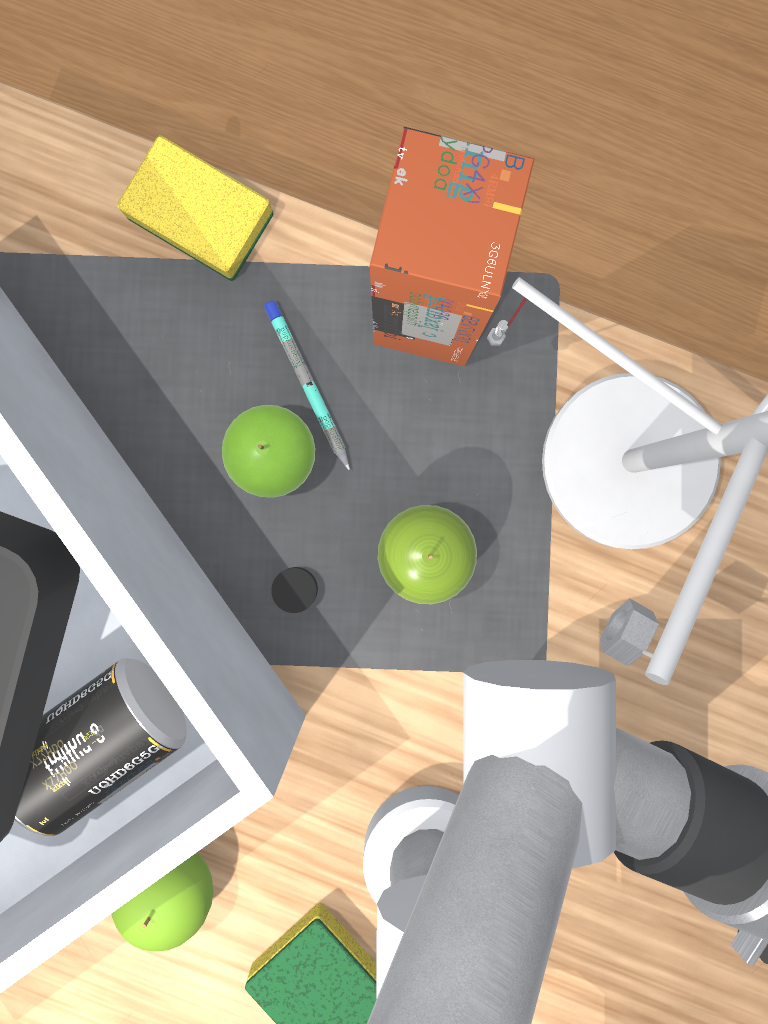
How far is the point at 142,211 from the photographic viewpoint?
558 mm

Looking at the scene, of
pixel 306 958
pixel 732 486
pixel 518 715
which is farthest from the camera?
pixel 306 958

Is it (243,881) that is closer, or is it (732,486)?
(732,486)

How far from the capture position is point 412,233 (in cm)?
39.9

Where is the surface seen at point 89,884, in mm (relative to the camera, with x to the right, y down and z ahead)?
(-171, 216, 450)

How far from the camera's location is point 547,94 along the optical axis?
138.8 centimetres

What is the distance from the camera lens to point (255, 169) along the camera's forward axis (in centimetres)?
138.6

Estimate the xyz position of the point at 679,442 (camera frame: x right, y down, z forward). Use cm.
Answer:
(17.4, -4.1, 45.8)

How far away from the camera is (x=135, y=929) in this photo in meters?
0.517

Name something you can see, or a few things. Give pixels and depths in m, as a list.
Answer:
- nut (630, 633): 0.358 m
- can (98, 745): 0.503 m

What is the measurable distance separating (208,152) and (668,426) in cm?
113.1

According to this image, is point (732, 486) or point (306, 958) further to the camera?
point (306, 958)

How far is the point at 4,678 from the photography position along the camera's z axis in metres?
0.482

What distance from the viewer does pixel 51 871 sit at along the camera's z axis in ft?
1.890

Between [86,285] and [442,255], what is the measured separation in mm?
316

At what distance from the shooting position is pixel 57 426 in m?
0.487

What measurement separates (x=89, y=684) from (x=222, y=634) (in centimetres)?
9.9

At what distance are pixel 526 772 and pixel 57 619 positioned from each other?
287 millimetres
